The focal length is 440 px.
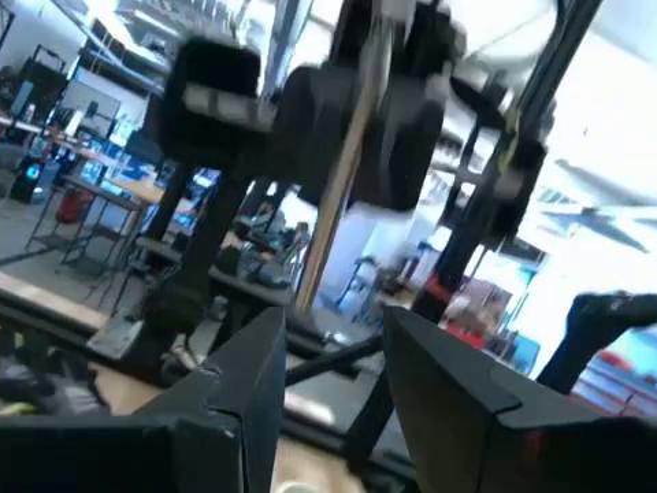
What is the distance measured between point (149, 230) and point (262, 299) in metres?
0.367

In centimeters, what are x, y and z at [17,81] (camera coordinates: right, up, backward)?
(-324.4, 172.0, -438.9)

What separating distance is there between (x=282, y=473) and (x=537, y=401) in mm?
597

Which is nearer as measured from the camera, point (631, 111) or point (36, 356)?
point (36, 356)

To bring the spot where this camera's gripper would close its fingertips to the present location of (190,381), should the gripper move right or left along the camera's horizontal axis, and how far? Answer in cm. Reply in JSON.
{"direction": "left", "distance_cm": 2.4}

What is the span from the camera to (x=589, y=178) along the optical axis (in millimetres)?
4516

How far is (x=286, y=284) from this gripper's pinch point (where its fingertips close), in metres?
1.214

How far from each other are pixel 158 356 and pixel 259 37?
174.31 inches

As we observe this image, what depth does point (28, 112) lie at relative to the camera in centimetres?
447.9

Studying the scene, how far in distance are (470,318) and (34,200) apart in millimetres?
4908

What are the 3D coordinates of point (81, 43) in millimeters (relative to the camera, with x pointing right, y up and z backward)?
(-2750, 2263, -4746)

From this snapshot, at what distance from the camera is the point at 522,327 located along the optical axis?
4801 millimetres

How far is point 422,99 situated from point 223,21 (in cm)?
491.9

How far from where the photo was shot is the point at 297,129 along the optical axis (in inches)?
7.87

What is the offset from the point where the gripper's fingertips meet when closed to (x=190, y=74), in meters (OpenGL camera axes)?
(-0.073, 0.107, -0.111)

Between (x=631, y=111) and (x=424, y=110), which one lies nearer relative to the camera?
(x=424, y=110)

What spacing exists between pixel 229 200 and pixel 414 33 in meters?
0.429

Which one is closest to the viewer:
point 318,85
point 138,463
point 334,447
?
point 138,463

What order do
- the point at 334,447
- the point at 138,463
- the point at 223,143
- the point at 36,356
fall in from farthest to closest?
1. the point at 334,447
2. the point at 36,356
3. the point at 223,143
4. the point at 138,463

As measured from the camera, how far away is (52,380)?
47.7cm

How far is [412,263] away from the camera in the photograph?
4.818 meters

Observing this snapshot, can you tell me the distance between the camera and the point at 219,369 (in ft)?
0.231

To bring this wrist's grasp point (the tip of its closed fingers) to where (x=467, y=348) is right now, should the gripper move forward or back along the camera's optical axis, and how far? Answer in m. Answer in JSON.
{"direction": "back", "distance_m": 0.029}

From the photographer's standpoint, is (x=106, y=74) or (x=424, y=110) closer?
(x=424, y=110)

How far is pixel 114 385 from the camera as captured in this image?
22.94 inches

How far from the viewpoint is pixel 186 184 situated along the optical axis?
3.960ft

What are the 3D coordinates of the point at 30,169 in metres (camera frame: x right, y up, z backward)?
(-3.235, 0.841, -4.588)
